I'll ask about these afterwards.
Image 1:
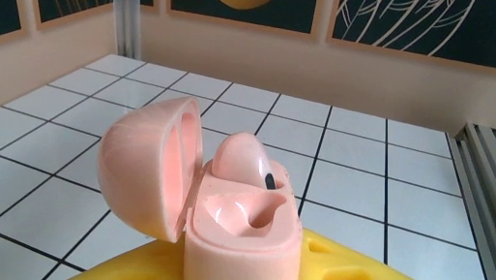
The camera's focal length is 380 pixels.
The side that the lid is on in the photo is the left.
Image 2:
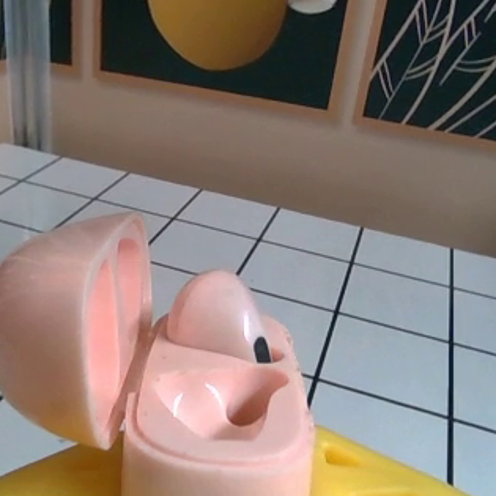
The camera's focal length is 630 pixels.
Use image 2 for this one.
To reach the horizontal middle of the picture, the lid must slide right.
